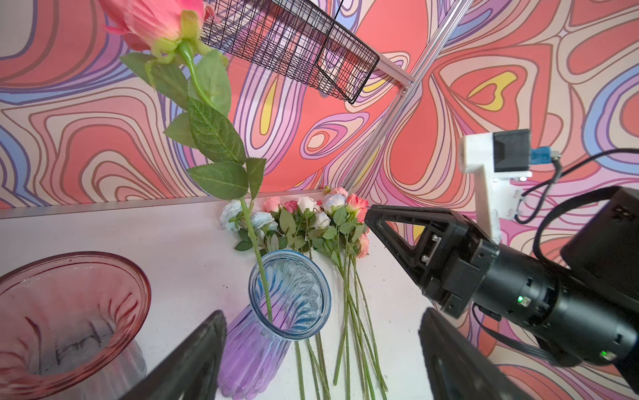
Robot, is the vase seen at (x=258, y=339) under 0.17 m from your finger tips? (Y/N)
N
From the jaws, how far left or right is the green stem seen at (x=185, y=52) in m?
0.097 to the left
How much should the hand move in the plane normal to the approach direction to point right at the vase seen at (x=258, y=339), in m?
0.075 to the left, 0.178 down
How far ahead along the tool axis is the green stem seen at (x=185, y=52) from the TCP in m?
0.129
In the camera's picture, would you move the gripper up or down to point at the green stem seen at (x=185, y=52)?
up
